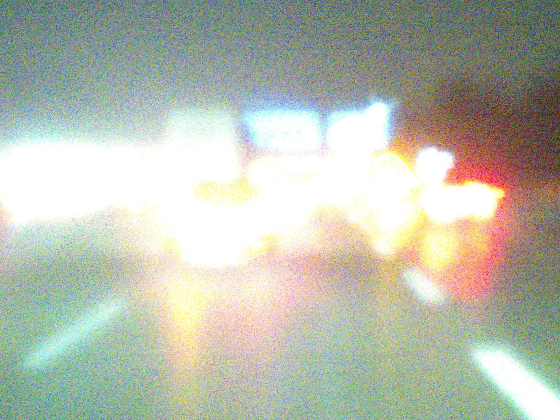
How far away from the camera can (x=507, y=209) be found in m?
42.1

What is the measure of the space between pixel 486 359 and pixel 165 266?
936 cm

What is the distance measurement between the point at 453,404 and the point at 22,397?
2947 mm

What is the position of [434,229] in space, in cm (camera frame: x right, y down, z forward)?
(419, 51, 4228)

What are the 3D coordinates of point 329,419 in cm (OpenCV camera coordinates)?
(32, 134, 1007)

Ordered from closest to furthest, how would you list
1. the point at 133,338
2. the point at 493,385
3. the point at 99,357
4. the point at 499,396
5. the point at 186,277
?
the point at 499,396 < the point at 493,385 < the point at 99,357 < the point at 133,338 < the point at 186,277

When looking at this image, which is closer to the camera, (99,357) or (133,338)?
(99,357)

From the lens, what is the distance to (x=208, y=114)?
57.1 meters

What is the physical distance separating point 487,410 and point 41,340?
17.7ft

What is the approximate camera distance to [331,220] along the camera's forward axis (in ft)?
149

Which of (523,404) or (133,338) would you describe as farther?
(133,338)

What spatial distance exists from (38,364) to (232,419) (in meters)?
3.27

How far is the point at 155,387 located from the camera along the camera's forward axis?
37.1ft

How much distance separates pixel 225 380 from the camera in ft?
38.8

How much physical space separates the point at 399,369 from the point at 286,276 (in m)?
9.56

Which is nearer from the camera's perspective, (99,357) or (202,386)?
(202,386)

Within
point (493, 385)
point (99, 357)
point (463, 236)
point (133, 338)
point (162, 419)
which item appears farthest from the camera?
point (463, 236)

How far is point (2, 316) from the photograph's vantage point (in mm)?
16632

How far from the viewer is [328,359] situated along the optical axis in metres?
12.7

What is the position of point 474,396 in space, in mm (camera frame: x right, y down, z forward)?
(1362, 1303, 10956)

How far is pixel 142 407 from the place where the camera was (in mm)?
10401

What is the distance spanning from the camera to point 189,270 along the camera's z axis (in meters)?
22.0

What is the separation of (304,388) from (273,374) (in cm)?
72
